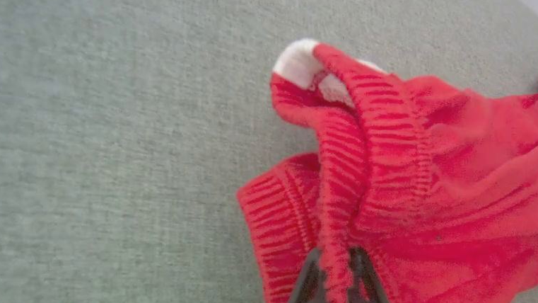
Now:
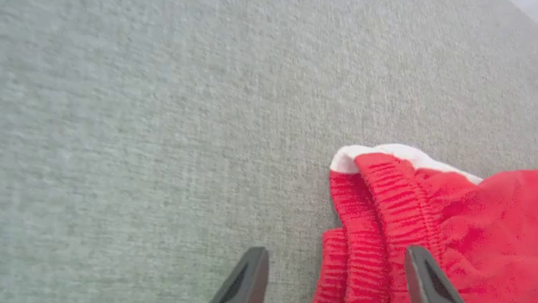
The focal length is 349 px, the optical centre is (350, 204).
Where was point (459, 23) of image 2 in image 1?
[450, 24]
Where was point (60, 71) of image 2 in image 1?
[14, 128]
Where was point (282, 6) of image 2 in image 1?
[259, 25]
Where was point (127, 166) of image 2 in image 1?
[95, 228]
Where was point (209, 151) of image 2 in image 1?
[184, 201]
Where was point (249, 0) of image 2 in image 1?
[223, 22]
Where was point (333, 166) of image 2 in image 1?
moved
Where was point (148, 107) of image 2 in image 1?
[115, 159]
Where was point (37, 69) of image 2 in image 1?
out of view
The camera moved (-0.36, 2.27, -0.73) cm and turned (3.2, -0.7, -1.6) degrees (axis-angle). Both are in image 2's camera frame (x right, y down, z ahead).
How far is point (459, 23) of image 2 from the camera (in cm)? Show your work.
Same point in image 1: (450, 24)
Lens distortion: small
With the camera's turn undone = (450, 24) rotated by (-3.2, 0.7, 1.6) degrees = (457, 50)
Shift in y = 50 - 23 = 27 px
Pixels from centre = 50 - 204 = -154 px
Depth = (focal length · move down - pixels from centre · move ahead) / shift = (349 · 2.27 - (-154) · (-0.73)) / 27 = (792.23 - 112.42) / 27 = 679.81 / 27 = 25.2 cm
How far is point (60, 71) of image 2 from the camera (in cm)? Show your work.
Same point in image 1: (14, 128)
Lens distortion: too large to triangulate
Depth by eye ≈ 10.5 cm
